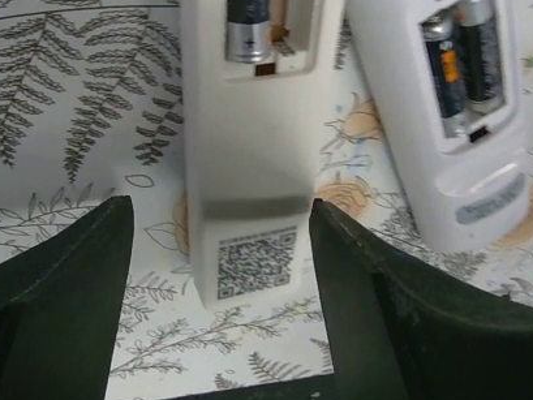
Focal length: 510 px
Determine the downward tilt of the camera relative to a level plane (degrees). 43°.
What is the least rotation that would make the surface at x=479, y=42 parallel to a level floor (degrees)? 1°.
